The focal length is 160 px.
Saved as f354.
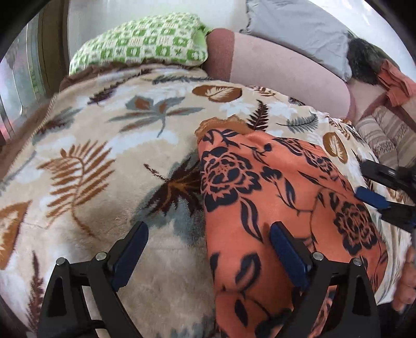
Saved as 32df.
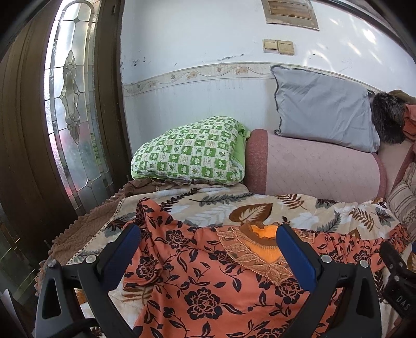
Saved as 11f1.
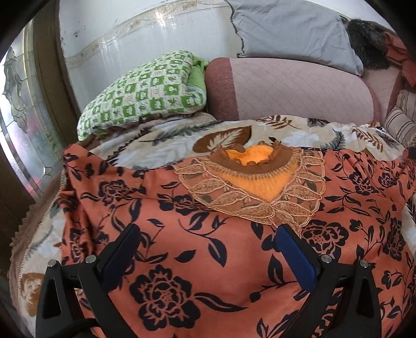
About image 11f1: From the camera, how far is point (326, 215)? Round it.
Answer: 16 cm.
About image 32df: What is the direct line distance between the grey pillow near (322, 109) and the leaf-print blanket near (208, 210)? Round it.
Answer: 68 cm.
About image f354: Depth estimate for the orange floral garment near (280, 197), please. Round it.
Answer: 13 cm.
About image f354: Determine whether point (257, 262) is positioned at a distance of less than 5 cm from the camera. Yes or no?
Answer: No.
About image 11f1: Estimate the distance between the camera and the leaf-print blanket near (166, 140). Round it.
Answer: 39 cm.
